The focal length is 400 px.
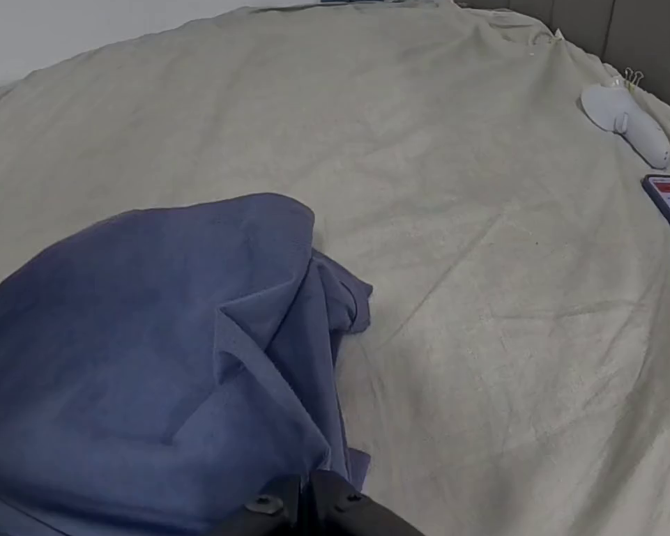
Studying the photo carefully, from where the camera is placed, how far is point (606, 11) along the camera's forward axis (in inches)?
15.83

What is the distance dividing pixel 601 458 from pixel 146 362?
21.9 cm

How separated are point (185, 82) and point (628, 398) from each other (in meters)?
0.53

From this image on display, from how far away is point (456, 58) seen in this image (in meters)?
0.45

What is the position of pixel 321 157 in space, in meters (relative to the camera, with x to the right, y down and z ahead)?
(-0.010, -0.085, 0.297)

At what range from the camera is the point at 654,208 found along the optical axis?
10.15 inches

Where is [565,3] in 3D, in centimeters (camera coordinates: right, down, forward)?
(37.6, -43.6, 48.6)

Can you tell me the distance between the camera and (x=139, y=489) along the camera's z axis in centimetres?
13.6

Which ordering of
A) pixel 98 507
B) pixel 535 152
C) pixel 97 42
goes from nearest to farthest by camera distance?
pixel 98 507 < pixel 535 152 < pixel 97 42

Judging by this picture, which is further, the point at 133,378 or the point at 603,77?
the point at 603,77

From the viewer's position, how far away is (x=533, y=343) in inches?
7.14

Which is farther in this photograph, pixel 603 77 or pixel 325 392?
pixel 603 77

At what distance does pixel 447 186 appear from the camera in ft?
0.89

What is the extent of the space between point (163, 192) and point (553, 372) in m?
0.28

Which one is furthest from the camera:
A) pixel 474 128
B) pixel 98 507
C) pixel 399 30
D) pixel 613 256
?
pixel 399 30

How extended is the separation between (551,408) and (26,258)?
0.35 metres

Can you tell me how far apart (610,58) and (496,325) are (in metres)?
0.51

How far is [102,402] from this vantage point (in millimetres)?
160

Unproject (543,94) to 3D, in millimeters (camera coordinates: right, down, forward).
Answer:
(232, -196, 380)

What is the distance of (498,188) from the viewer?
0.27 m

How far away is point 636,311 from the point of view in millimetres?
190

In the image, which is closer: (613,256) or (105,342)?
(105,342)

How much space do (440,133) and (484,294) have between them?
0.17 metres
